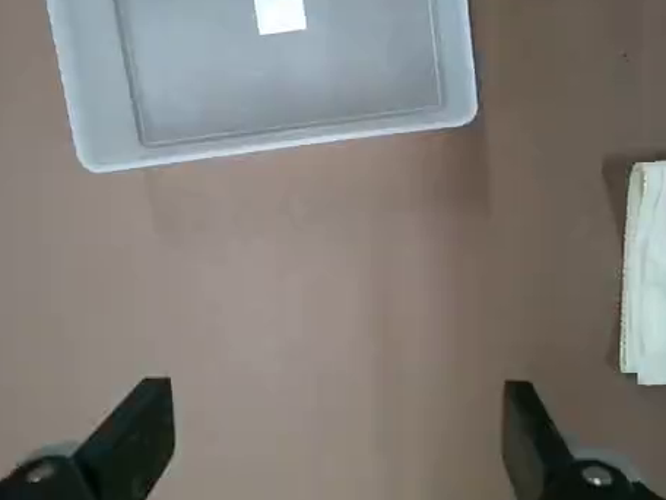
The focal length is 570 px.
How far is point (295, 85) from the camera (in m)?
0.545
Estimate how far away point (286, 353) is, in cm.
57.7
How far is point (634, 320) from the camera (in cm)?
56.8
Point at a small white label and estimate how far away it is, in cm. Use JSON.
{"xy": [281, 12], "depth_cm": 53.4}
